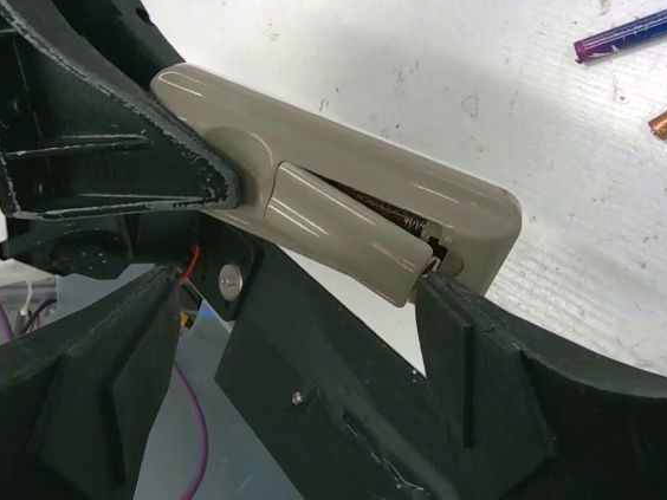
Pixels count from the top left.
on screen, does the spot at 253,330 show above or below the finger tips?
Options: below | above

below

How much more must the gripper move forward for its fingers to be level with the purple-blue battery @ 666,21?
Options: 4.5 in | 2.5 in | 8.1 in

4.5 in

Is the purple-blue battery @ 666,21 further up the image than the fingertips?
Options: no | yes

yes

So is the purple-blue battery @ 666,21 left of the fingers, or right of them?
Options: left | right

right

